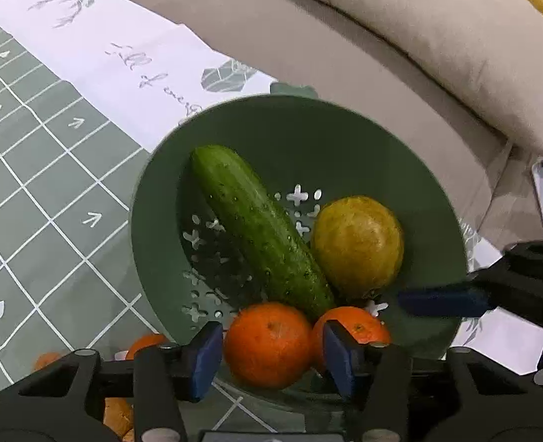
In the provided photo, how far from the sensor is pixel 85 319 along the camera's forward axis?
21.9 cm

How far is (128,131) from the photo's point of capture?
0.303 m

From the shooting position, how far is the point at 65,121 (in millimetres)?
295

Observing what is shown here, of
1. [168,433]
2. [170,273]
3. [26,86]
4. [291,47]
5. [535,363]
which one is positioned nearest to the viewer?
[168,433]

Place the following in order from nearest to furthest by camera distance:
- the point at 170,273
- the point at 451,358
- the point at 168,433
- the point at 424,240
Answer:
the point at 168,433
the point at 451,358
the point at 170,273
the point at 424,240

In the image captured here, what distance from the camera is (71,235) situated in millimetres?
246

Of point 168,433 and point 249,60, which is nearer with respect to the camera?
point 168,433

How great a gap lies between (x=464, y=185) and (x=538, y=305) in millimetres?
283

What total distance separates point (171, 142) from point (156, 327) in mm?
117

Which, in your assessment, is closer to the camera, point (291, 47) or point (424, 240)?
point (424, 240)

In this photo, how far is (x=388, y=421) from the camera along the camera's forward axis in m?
0.064

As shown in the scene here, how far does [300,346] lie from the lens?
0.476 ft

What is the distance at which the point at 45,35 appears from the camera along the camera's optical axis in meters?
0.356

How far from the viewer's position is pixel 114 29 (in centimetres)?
37.5

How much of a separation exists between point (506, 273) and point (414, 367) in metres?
0.087

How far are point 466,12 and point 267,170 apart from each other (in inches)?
14.28

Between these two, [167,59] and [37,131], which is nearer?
[37,131]

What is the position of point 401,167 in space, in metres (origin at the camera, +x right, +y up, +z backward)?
(0.090, 0.037, -0.246)

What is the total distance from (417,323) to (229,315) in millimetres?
122

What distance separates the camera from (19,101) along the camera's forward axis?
298 mm

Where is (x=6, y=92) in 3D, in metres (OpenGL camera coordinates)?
(-0.275, 0.138, -0.302)

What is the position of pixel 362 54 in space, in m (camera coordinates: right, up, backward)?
(0.112, 0.207, -0.422)

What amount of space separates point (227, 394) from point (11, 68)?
400 mm
